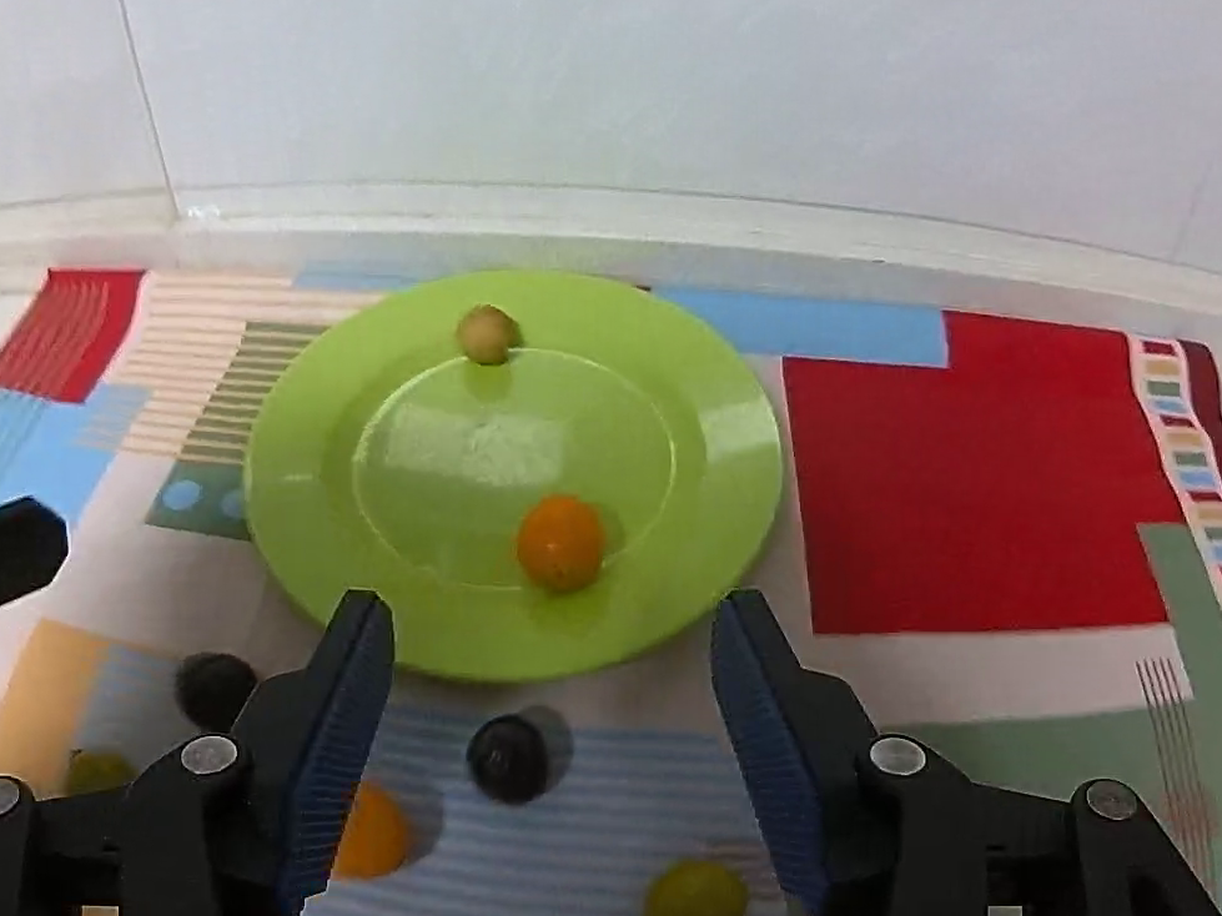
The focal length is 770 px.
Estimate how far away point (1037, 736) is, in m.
0.218
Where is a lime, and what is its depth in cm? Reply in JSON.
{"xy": [692, 904], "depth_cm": 17.4}
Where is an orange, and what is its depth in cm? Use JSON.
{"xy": [561, 542], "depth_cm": 25.6}
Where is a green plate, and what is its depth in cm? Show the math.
Position in the image: (702, 453)
Endpoints: (241, 476), (783, 476)
Apparent size = 783 - 241 = 542 px
Actual size ≈ 21.4 cm
Distance = focal length × actual size / apparent size = 770 × 21.4 / 542 = 30.4 cm
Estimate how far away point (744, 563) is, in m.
0.259
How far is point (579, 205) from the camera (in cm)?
37.3
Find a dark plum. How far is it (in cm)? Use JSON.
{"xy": [506, 754], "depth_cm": 20.8}
